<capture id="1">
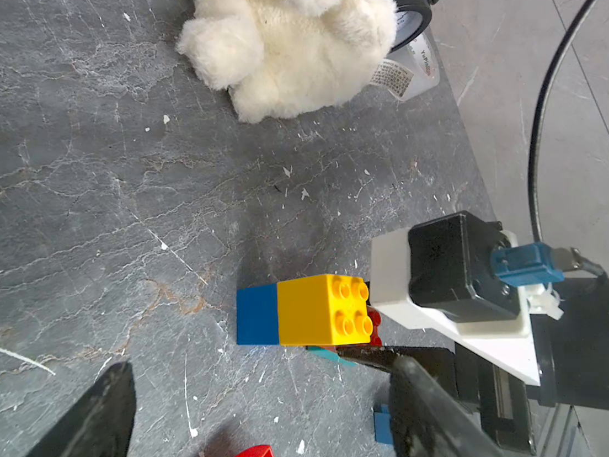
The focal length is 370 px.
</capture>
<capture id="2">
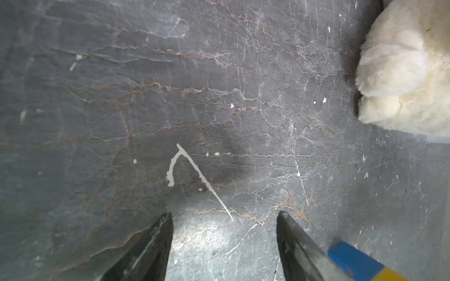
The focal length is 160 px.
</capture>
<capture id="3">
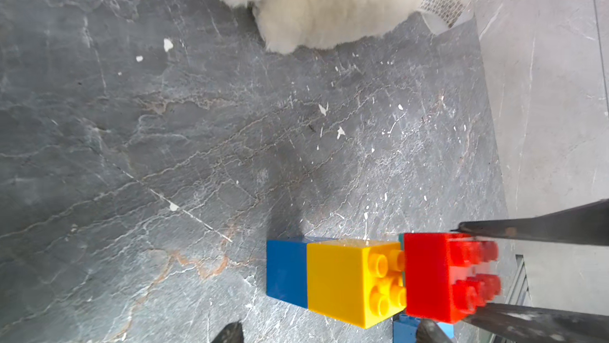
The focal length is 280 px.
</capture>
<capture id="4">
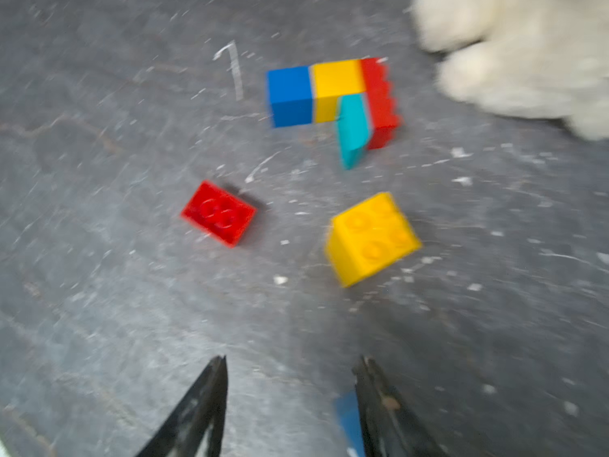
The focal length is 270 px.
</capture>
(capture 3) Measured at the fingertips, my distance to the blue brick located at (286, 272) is 3 in.
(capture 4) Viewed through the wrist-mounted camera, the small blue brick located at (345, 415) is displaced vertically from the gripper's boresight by 4 in down.
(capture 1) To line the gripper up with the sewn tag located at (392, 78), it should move 4 in right and 1 in up.
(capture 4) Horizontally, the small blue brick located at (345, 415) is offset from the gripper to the right.
